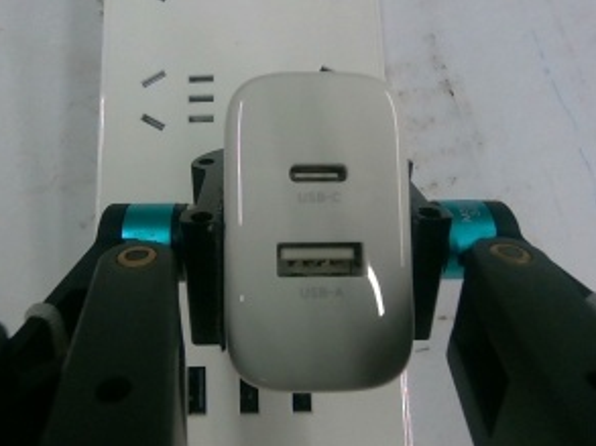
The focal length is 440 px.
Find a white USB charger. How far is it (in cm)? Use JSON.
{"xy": [318, 231], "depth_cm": 7.9}
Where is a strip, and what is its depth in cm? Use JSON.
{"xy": [239, 27], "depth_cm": 13.6}
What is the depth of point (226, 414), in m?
0.117
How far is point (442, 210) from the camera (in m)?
0.086
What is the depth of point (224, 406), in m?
0.117
